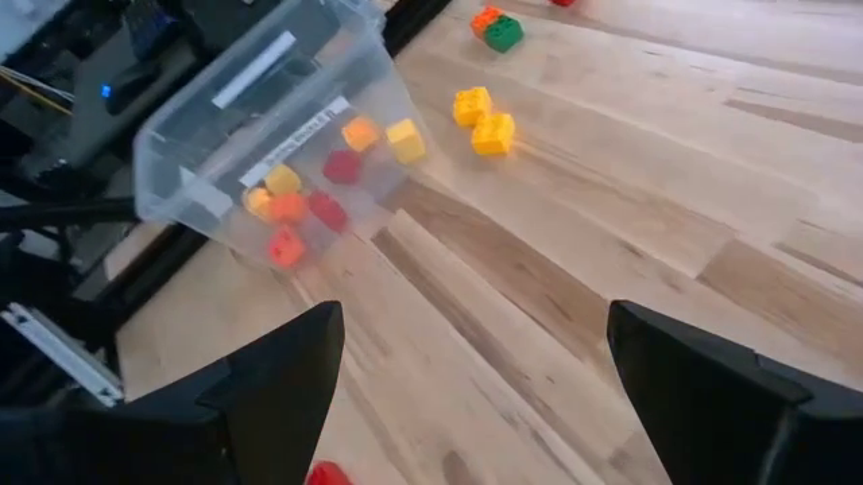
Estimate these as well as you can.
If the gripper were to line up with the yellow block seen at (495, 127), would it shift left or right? Confirmed: right.
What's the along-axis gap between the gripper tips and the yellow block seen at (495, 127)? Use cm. Roughly 32.2 centimetres ahead of the tips.
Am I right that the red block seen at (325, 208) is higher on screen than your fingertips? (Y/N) Y.
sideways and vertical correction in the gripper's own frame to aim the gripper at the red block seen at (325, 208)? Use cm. The in-plane displacement from the gripper axis to the red block seen at (325, 208) amounts to 12.1 centimetres left and 6.1 centimetres down.
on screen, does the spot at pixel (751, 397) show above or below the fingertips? The spot at pixel (751, 397) appears below the fingertips in the 2D image.
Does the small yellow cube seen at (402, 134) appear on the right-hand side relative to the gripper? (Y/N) N
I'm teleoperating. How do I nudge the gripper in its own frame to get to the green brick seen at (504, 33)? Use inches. It's 2.4 inches right, 4.0 inches up and 17.0 inches forward in the gripper's frame.
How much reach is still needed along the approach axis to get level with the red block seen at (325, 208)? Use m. Roughly 0.310 metres ahead of the tips.
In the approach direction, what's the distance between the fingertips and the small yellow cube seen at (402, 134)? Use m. 0.327 metres ahead.
